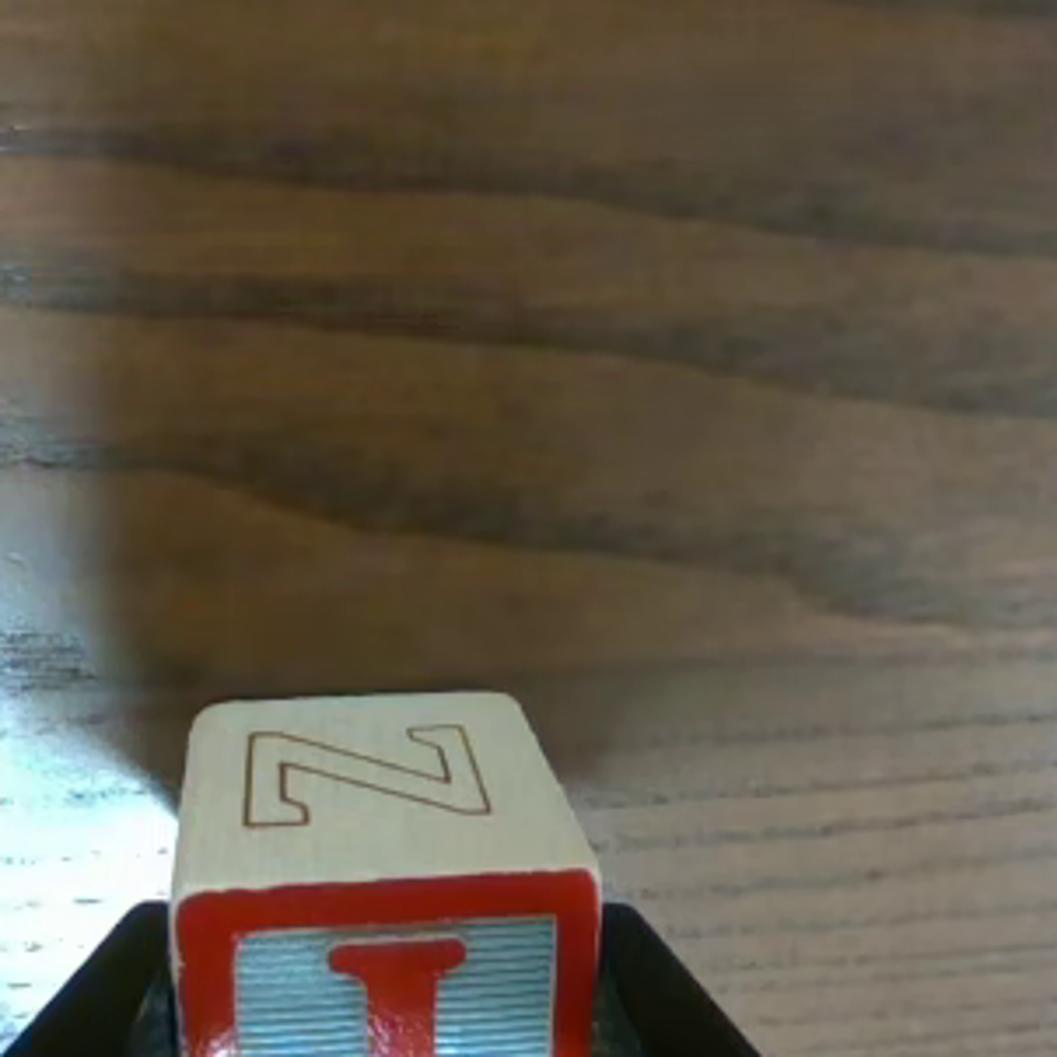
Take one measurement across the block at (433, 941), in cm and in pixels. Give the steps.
Real span ≈ 2.9 cm
Edge pixels: (173, 941), (596, 941)
Apparent span = 596 − 173 = 423 px
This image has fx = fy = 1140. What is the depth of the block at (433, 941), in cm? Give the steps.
Distance from the camera = focal length × real span ÷ apparent span = 1140 × 2.9 ÷ 423 = 7.8 cm
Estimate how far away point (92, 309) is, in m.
0.094
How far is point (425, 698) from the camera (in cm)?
10.5
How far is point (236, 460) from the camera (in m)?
0.099
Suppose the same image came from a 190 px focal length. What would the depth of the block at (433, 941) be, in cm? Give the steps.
Distance from the camera = focal length × real span ÷ apparent span = 190 × 2.9 ÷ 423 = 1.3 cm
